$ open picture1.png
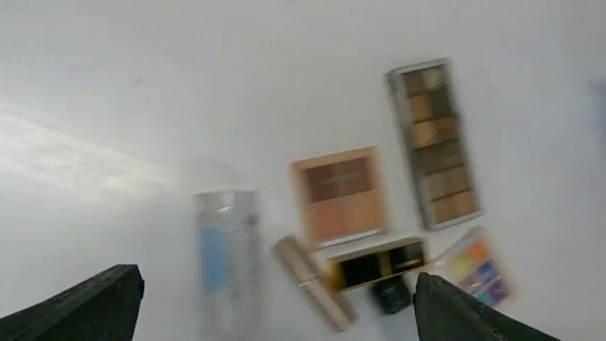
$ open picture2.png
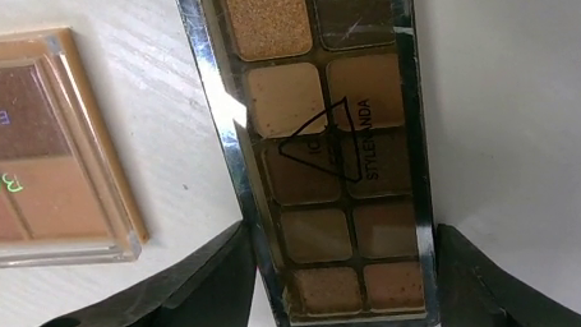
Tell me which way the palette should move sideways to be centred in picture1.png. left
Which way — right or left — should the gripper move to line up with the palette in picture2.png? left
